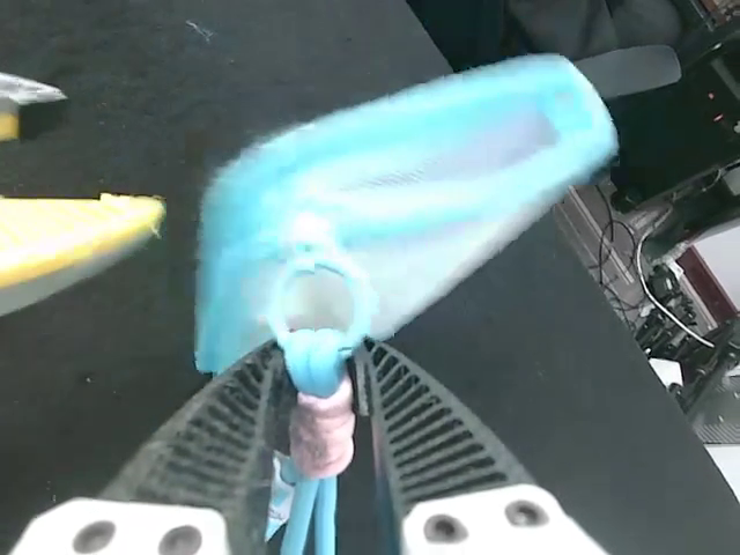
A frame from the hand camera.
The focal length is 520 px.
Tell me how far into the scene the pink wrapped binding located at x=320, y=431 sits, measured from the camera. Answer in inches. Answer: 5.0
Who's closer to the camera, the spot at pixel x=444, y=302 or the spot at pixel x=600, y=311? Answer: spot at pixel x=444, y=302
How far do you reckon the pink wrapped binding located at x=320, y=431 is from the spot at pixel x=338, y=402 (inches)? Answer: 0.4
